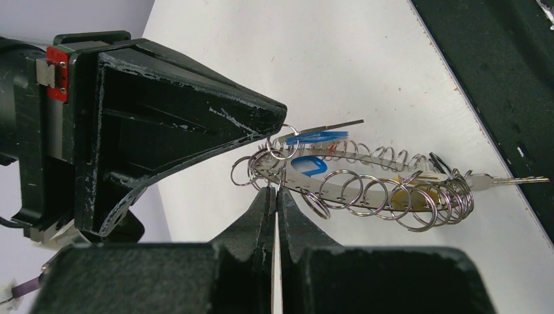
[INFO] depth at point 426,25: 24.0 centimetres
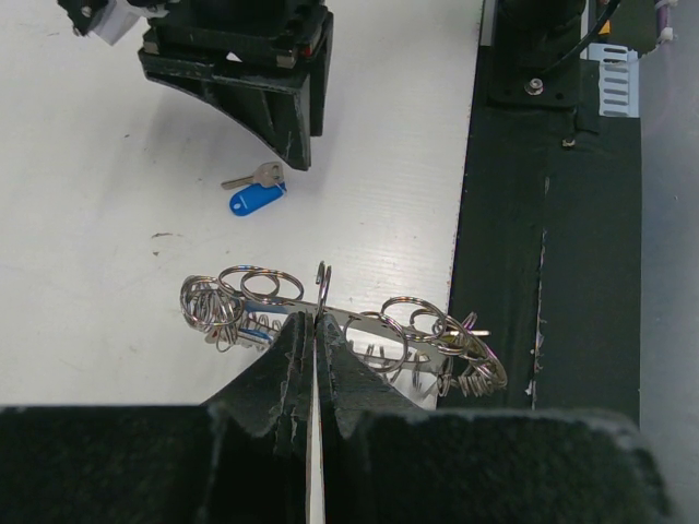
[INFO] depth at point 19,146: 41.8 centimetres
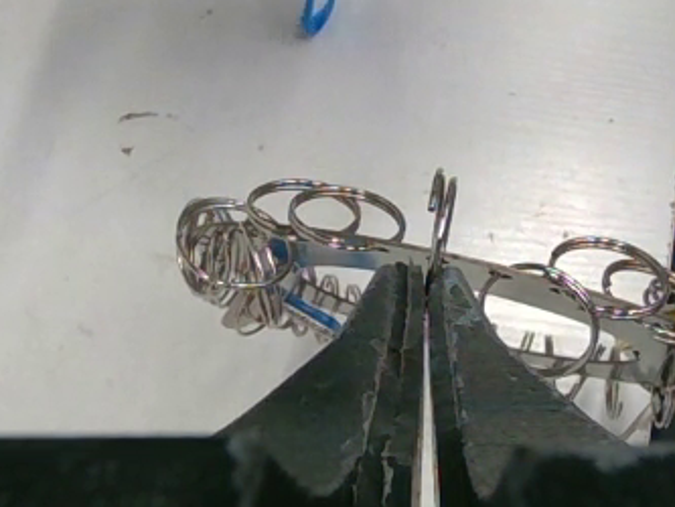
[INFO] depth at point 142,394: 36.6 centimetres
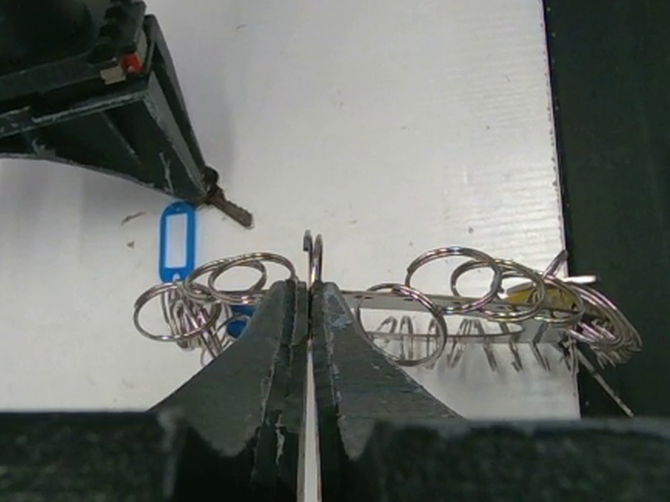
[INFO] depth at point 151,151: 32.5 centimetres
